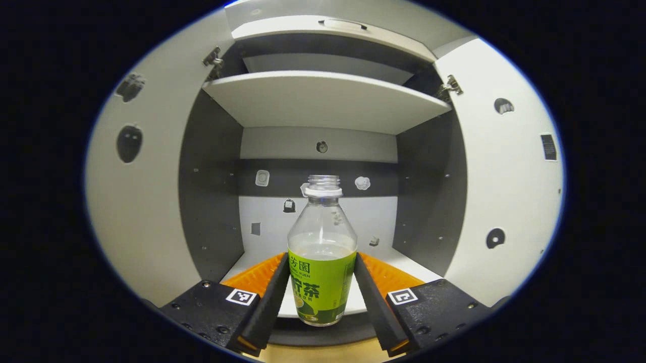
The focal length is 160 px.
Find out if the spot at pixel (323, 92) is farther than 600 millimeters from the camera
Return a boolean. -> false
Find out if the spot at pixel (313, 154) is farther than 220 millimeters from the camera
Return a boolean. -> true
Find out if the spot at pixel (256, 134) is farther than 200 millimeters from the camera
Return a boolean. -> true
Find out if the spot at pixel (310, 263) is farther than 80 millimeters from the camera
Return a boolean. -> true
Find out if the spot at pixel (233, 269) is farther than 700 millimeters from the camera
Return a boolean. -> false
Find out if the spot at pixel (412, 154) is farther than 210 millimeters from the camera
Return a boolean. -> true
